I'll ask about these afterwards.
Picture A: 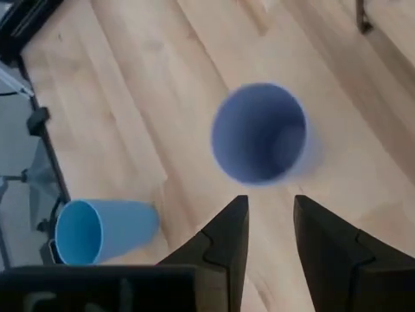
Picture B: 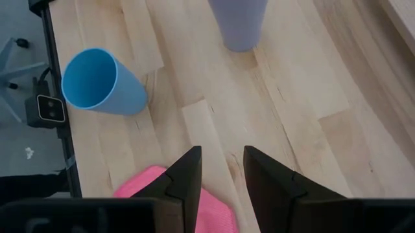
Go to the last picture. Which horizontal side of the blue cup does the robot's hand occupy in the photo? right
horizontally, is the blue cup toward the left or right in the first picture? left
